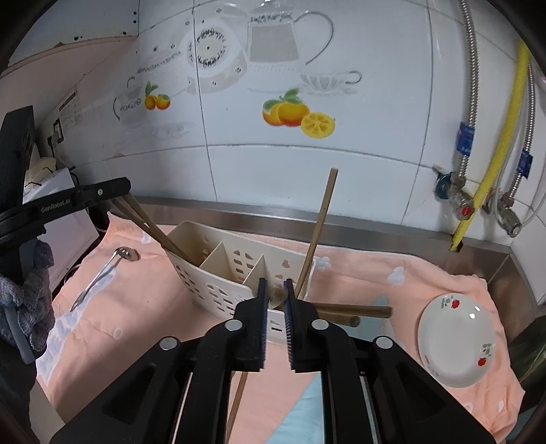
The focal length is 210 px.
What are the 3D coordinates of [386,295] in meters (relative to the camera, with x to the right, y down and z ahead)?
(0.208, 0.115, 0.331)

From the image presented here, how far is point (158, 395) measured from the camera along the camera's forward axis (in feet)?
0.13

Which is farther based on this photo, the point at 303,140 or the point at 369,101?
the point at 303,140

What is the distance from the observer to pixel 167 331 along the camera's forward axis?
11.62 inches

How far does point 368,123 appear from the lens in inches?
9.05

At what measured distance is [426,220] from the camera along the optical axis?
0.28 m

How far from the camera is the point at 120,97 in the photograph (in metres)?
0.27

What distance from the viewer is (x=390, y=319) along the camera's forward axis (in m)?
0.30

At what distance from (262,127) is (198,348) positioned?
0.937 feet

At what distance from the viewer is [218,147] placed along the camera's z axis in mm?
312

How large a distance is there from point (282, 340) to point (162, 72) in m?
0.47

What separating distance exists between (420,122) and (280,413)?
42.9 centimetres

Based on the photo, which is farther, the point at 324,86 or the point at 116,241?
the point at 116,241

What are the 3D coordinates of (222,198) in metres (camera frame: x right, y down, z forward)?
(-0.092, -0.062, 0.377)

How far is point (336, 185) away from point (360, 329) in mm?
231

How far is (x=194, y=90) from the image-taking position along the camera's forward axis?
253mm

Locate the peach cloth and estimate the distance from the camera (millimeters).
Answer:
[375,273], 337 millimeters
